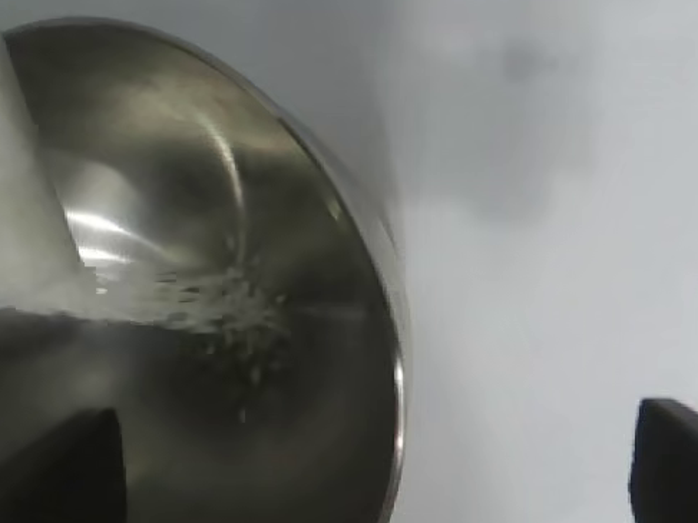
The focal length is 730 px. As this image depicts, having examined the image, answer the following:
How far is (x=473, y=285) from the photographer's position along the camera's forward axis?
0.272m

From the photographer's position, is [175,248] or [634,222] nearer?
[634,222]

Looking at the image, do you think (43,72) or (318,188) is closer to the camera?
(43,72)

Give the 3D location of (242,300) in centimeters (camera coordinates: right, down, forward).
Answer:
(-4.3, 1.6, 30.0)

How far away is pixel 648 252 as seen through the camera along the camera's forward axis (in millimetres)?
251

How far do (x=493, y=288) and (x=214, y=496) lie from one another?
0.138 meters

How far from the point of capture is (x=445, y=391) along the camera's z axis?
0.920ft

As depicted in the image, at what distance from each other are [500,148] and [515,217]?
0.083 feet

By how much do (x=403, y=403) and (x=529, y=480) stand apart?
0.100 meters

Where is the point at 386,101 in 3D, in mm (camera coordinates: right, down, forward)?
(14, -60, 276)

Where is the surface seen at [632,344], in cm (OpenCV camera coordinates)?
(9.9, 2.9, 25.6)

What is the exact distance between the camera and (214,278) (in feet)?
0.995

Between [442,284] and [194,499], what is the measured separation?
131 millimetres

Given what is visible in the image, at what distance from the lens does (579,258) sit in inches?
10.17

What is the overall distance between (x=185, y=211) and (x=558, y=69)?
153mm

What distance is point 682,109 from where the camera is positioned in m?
0.242

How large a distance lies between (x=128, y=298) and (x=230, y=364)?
52 mm

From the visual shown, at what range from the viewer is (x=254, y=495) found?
0.951 feet

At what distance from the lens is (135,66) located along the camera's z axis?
247 millimetres

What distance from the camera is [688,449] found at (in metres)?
0.101
